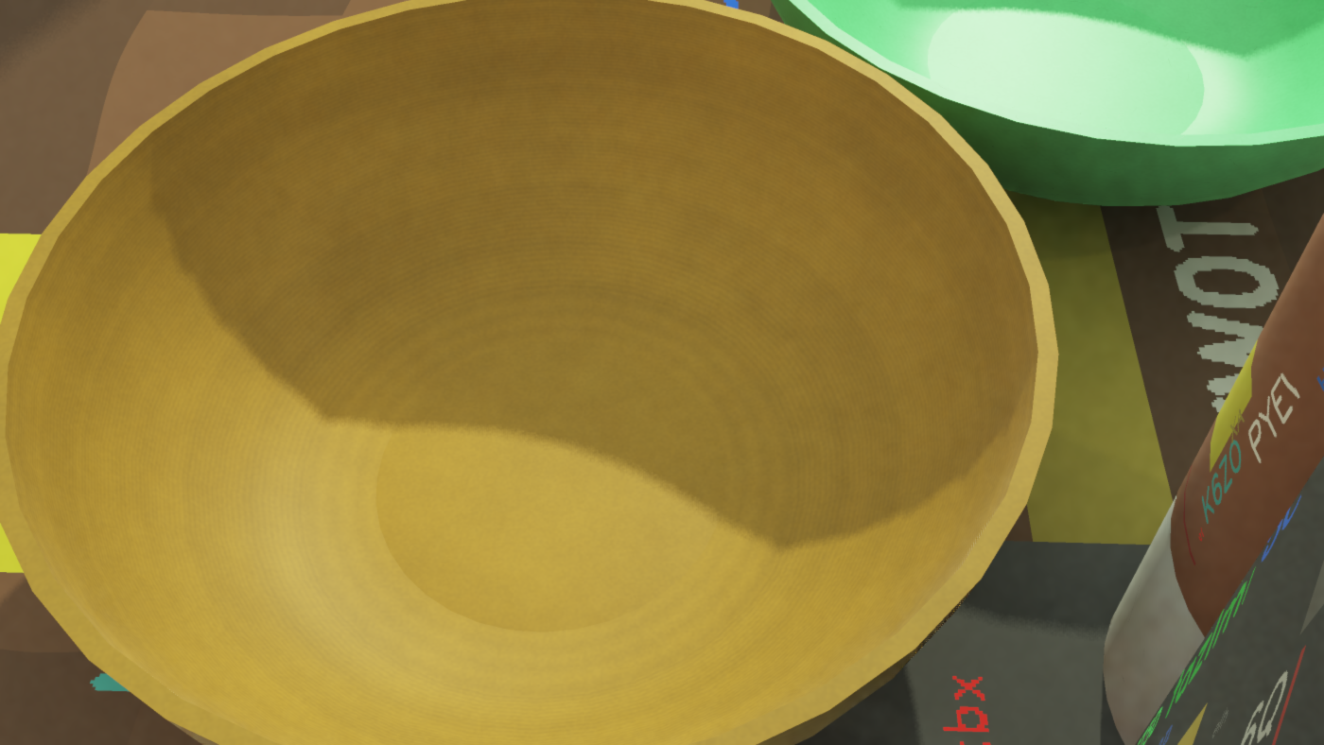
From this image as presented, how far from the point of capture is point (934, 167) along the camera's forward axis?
0.235 meters

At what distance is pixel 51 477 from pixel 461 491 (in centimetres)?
7.1

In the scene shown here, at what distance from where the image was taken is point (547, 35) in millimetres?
264

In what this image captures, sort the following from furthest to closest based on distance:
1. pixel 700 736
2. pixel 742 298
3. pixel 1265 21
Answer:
pixel 1265 21 > pixel 742 298 > pixel 700 736

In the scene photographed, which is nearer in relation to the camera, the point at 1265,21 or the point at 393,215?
the point at 393,215

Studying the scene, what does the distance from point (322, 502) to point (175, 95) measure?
13.6 cm

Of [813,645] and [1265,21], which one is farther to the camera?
[1265,21]

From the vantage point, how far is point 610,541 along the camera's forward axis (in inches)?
9.39

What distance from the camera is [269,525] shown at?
0.769ft

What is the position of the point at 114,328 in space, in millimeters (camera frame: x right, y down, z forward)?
(-94, -8, 228)

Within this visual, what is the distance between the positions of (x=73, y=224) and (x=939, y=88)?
0.506 feet

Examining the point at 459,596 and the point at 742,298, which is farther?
the point at 742,298

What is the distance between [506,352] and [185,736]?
9.3cm

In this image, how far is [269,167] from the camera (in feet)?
0.835

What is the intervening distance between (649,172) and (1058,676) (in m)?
0.126

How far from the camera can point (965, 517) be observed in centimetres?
20.2

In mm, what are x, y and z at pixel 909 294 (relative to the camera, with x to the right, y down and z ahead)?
(45, -14, 242)

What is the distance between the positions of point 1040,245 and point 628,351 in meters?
0.096

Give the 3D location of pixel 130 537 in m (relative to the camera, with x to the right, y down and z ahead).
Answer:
(-0.085, 0.026, 0.211)

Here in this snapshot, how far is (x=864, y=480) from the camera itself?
0.234 metres

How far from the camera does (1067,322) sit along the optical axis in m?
0.276

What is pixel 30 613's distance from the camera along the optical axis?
0.770 ft

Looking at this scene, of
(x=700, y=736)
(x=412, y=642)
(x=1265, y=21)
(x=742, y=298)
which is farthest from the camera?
(x=1265, y=21)
